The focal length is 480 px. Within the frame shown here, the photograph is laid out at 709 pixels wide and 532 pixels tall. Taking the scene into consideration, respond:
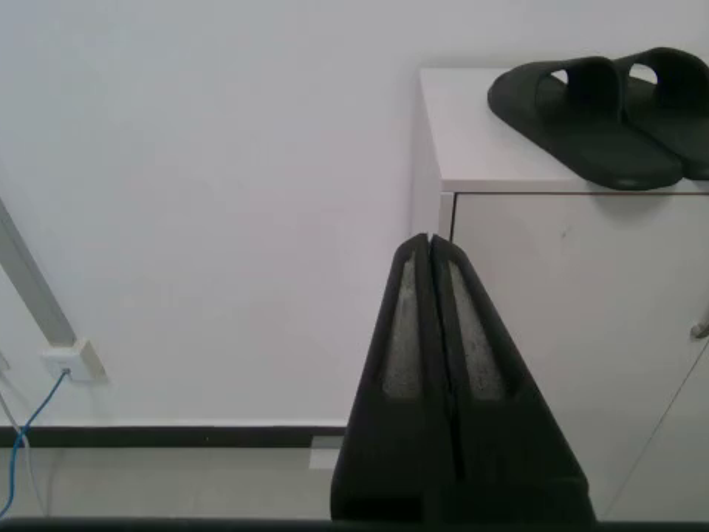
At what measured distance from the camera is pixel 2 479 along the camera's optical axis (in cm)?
85.8

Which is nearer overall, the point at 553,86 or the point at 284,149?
the point at 553,86

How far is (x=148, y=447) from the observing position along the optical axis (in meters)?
0.874

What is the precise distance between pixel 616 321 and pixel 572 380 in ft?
0.236

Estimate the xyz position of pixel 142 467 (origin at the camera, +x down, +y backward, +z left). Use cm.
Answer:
(35.1, -85.7, 36.9)

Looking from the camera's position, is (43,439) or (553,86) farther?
(43,439)

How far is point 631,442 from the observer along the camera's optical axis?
457 millimetres

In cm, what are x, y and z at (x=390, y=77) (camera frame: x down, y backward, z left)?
(-19.4, -49.5, -3.7)

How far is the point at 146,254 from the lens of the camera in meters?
0.632

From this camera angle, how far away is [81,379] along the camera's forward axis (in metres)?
0.756

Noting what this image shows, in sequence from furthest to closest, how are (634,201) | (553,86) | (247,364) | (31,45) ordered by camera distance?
(247,364), (31,45), (553,86), (634,201)

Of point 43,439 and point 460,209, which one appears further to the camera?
point 43,439

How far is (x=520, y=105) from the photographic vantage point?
1.074 ft

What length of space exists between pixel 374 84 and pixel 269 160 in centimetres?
14.4

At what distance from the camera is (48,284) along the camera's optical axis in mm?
668

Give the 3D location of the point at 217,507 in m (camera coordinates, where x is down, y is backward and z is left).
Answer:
(0.399, -0.805, 0.226)

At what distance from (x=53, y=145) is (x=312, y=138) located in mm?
285

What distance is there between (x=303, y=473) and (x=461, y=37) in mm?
717

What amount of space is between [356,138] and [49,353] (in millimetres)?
551

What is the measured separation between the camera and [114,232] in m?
0.614

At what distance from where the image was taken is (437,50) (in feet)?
1.577

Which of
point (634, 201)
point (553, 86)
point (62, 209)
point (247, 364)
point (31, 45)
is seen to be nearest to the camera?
point (634, 201)

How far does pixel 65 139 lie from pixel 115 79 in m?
0.097
